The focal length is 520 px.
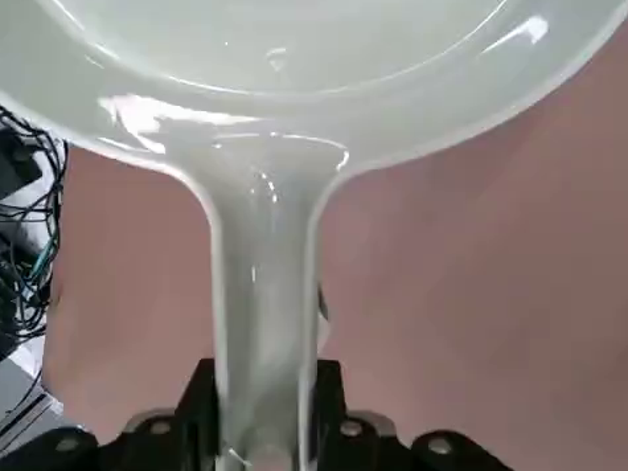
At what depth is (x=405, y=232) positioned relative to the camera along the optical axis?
518mm

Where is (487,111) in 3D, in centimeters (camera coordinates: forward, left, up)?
(13.7, -4.6, 3.3)

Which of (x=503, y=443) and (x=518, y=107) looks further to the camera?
(x=503, y=443)

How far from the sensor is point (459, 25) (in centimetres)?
16.0

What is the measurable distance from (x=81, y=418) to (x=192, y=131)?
1.10 metres

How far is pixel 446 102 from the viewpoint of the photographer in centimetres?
14.9

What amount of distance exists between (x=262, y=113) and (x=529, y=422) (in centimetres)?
53.3

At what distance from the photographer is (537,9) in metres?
0.15

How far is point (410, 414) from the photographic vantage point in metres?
0.64

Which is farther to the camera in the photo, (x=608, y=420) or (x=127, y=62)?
(x=608, y=420)

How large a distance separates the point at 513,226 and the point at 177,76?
37.4 centimetres

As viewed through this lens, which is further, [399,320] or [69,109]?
[399,320]

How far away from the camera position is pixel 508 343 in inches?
20.79

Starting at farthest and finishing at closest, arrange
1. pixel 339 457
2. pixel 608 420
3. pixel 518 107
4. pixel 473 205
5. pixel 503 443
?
pixel 503 443, pixel 608 420, pixel 473 205, pixel 518 107, pixel 339 457

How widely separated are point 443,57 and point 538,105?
28.5 centimetres

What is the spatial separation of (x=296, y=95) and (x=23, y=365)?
3.774 feet

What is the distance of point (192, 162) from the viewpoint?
0.14m

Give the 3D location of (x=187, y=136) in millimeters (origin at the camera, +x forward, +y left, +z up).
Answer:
(153, 39, 30)

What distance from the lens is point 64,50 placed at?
0.16 meters

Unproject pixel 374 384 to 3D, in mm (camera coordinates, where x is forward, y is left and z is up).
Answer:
(645, -75, -184)

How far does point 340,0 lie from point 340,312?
1.563 feet

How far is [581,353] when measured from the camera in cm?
49.7

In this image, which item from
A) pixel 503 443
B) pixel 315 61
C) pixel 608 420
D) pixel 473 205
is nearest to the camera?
pixel 315 61
